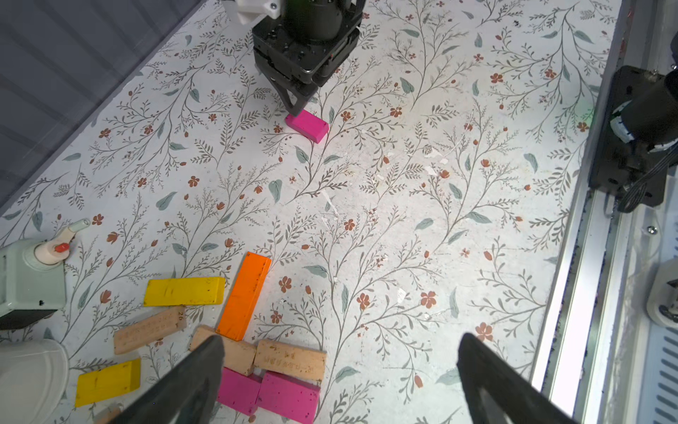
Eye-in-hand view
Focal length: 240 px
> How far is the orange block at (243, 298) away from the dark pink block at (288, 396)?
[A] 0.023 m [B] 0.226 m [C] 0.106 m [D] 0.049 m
[C]
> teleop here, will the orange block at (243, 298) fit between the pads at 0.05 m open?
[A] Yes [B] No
[A]
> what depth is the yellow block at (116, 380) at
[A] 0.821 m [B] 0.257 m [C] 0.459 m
[B]
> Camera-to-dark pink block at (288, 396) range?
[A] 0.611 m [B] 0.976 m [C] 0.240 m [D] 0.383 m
[C]
